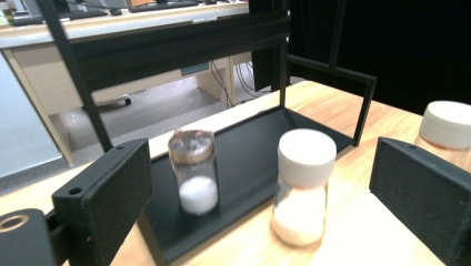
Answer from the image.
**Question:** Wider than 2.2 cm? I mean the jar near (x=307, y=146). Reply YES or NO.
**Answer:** YES

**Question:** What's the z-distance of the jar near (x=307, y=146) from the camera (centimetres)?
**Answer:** 23.1 cm

